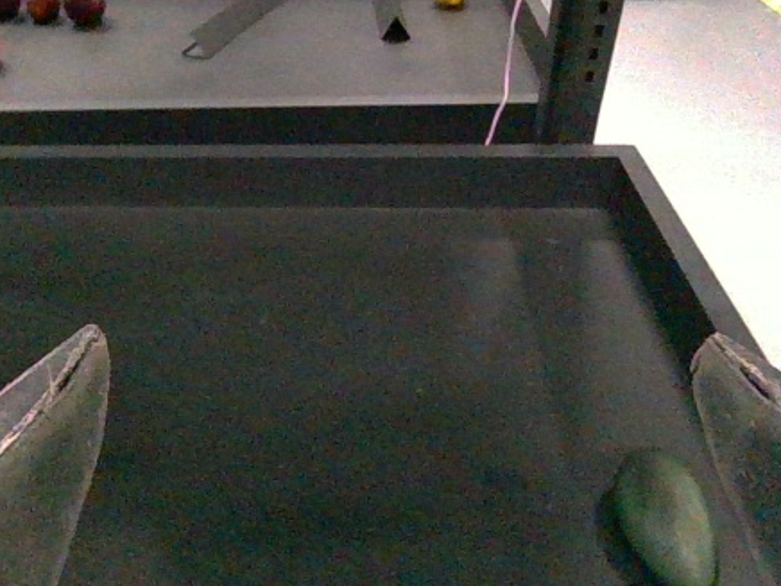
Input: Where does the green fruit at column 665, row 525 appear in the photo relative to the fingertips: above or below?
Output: below
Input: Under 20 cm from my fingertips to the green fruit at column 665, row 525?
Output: no
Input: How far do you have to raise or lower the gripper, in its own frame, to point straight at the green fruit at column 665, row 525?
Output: down: 32.6 cm
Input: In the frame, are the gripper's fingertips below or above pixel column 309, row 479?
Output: above
